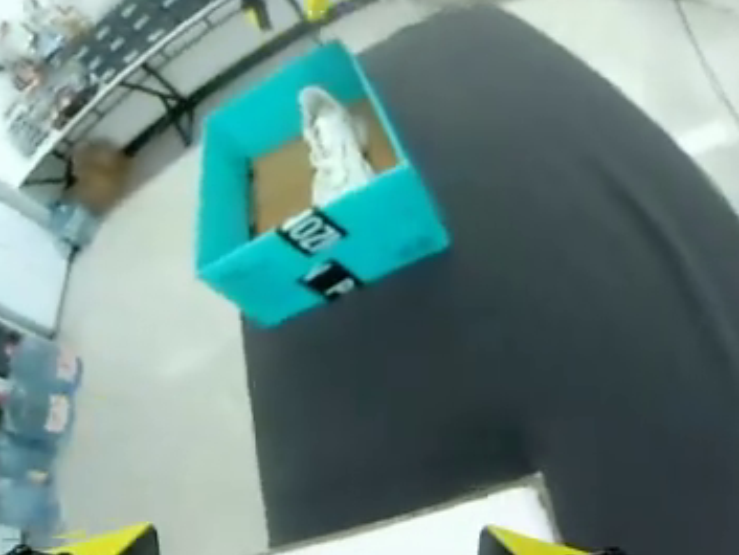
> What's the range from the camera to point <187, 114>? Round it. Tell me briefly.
The camera sees point <187, 114> at a depth of 312 cm.
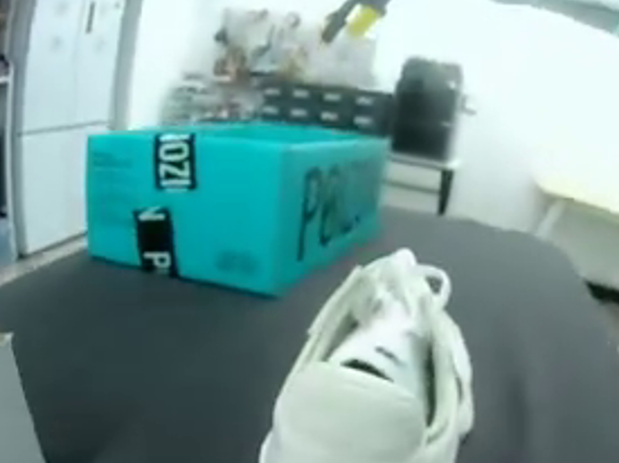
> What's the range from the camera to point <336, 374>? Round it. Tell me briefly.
The camera sees point <336, 374> at a depth of 15 cm.
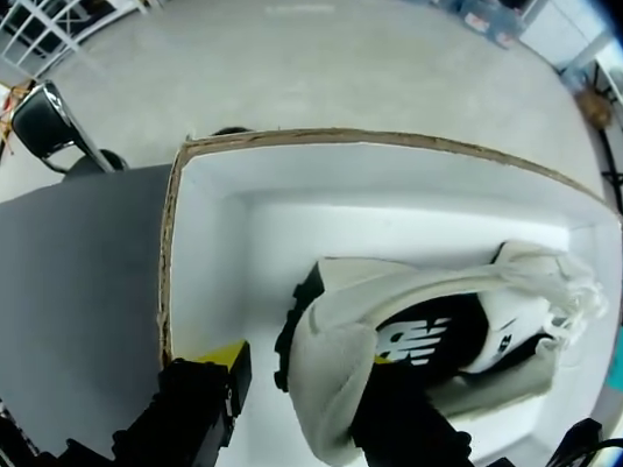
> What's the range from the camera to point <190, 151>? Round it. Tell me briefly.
The camera sees point <190, 151> at a depth of 8 cm.
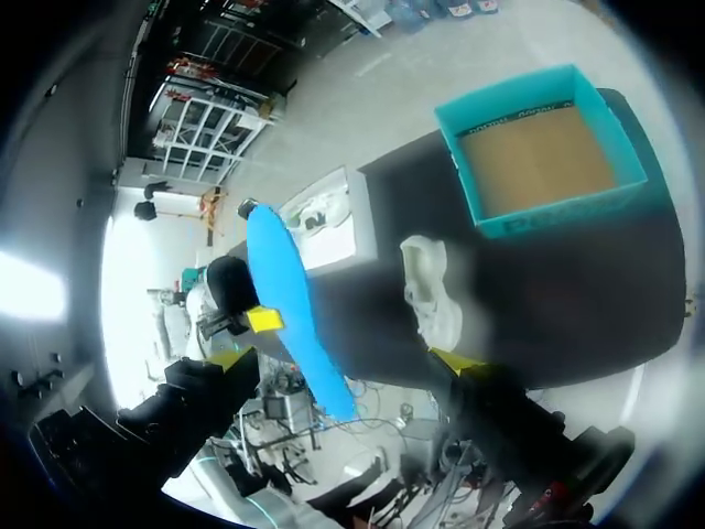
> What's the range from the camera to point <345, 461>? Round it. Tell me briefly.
The camera sees point <345, 461> at a depth of 173 cm.
